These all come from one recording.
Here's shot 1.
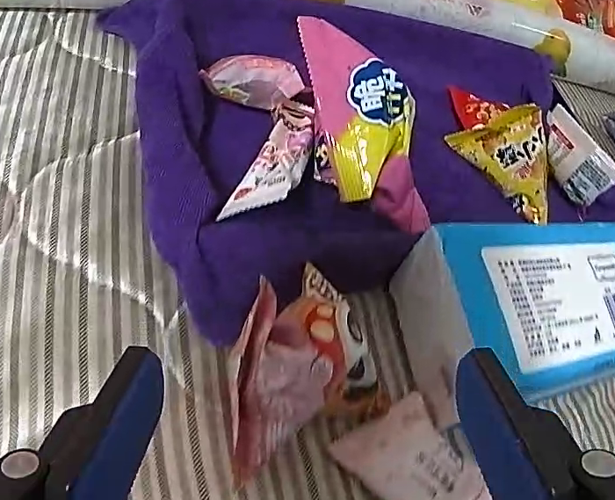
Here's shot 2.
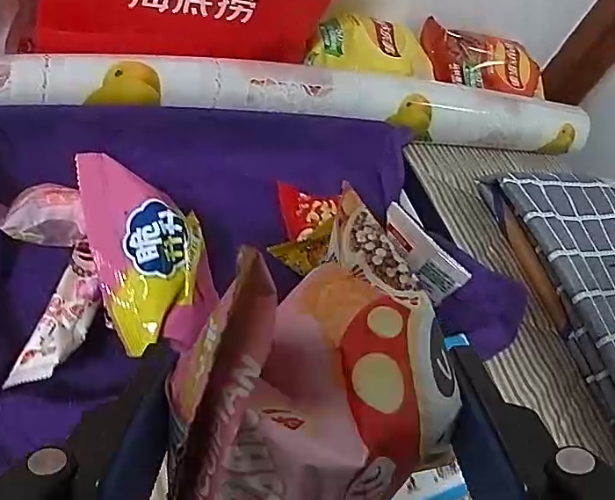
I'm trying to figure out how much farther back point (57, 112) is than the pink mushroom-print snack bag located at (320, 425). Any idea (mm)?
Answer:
231 mm
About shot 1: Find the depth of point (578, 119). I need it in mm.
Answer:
481 mm
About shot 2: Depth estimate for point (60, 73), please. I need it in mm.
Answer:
312 mm
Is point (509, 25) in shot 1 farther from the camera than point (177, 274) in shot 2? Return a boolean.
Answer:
true
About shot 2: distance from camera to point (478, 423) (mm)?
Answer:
92 mm
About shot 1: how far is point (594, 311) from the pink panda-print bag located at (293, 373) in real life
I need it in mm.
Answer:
167 mm
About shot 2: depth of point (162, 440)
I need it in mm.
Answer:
99 mm
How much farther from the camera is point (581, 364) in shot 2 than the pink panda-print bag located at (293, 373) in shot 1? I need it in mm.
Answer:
219 mm
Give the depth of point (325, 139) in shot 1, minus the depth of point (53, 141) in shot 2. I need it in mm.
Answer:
-59 mm
